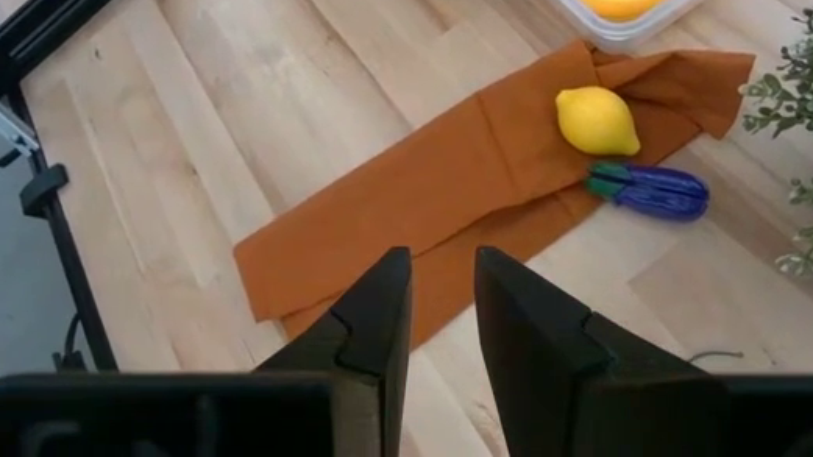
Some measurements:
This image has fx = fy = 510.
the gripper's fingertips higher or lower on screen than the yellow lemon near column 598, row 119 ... lower
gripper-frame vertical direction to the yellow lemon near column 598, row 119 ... down
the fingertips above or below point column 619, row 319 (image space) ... above
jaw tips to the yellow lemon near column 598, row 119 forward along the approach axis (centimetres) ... 23.2
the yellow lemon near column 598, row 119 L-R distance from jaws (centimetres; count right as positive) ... 12.0
